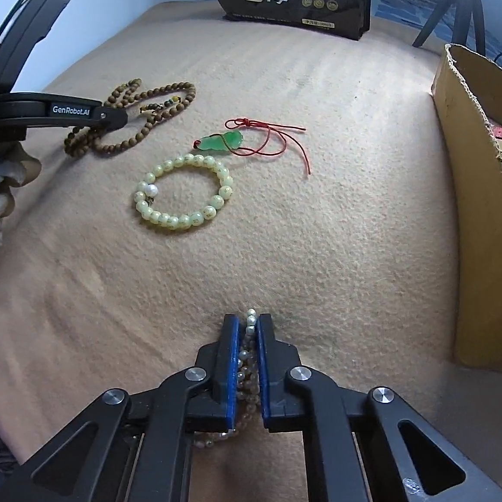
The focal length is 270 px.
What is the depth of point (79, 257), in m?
0.15
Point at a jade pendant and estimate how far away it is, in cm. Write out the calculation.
Position in the image: (221, 141)
Edge pixels: (193, 148), (243, 138)
Size in pixels = √((243 - 193)² + (148 - 138)²) = 51 px
Physical size ≈ 3.3 cm
Distance = focal length · physical size / size in pixels = 270 · 3.3 / 51 = 17.5 cm
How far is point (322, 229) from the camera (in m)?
0.13
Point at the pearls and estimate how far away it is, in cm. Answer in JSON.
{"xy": [251, 318], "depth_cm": 11.7}
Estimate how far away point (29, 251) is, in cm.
15.7
